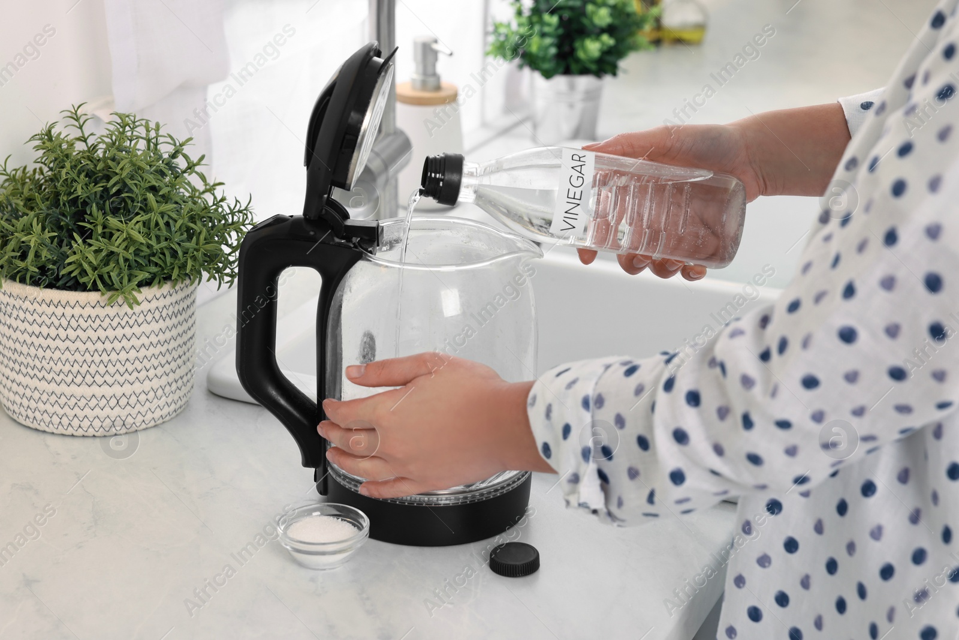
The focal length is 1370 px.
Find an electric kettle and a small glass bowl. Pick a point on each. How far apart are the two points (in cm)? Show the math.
Electric kettle: pixel (386, 311), depth ~ 86.3 cm
Small glass bowl: pixel (324, 548), depth ~ 81.8 cm
Difference in the image plane ~ 14.6 cm
Depth difference = 86.3 - 81.8 = 4.5 cm
Straight-line distance = sqrt(difference in the image plane**2 + depth difference**2) = sqrt(14.6**2 + 4.5**2) = 15.3 cm
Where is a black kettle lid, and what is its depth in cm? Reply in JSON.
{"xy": [345, 126], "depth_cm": 77.1}
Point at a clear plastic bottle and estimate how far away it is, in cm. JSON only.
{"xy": [599, 201], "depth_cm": 100.5}
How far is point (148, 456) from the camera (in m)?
0.93
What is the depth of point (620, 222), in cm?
100.0
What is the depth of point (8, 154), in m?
0.99
